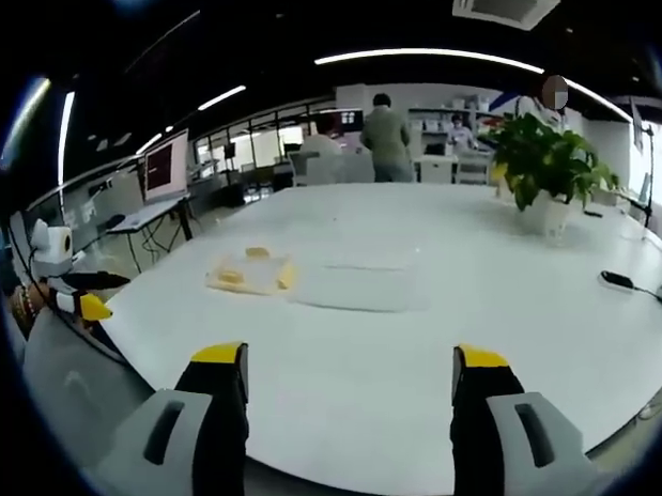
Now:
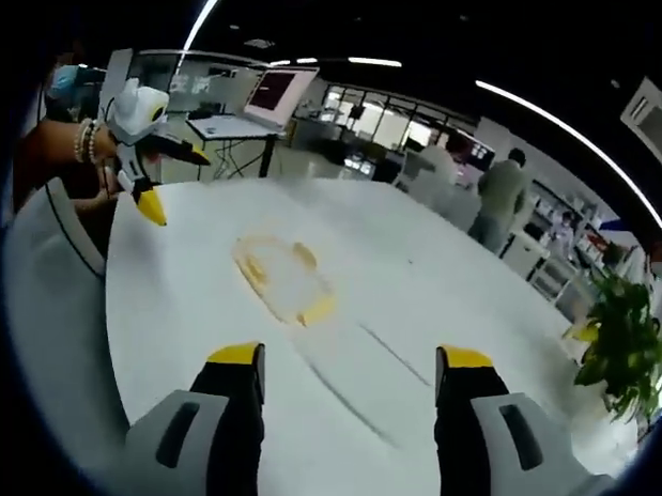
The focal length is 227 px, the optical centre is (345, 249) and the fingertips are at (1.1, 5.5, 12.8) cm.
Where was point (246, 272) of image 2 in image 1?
[224, 285]
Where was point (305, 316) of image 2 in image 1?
[283, 281]
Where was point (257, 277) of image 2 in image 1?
[234, 281]
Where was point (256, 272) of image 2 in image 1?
[231, 278]
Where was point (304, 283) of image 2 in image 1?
[267, 267]
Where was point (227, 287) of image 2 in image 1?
[218, 301]
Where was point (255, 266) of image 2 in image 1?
[229, 275]
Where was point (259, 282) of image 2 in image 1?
[237, 283]
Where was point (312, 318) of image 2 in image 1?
[287, 279]
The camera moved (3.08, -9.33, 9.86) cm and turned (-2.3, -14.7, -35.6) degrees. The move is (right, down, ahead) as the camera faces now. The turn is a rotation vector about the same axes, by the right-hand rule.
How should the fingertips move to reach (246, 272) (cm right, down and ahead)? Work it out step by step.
Match in image 1: (224, 285)
Lens distortion: too large to triangulate
Depth by eye: about 31.0 cm
Right of the camera: about -14.6 cm
Down from the camera: about 3.4 cm
From the fingertips = (right, down, depth) - fingertips = (-14.6, 3.4, 31.0) - (1.1, 5.5, 12.8) = (-15.7, -2.1, 18.2) cm
Is that point where the fingertips would close? no
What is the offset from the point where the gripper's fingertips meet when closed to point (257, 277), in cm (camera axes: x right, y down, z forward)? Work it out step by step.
Match in image 1: (234, 281)
Lens distortion: too large to triangulate
Depth by eye: about 29.6 cm
Right of the camera: about -12.3 cm
Down from the camera: about 3.9 cm
From the fingertips = (right, down, depth) - fingertips = (-12.3, 3.9, 29.6) - (1.1, 5.5, 12.8) = (-13.4, -1.6, 16.8) cm
Is that point where the fingertips would close? no
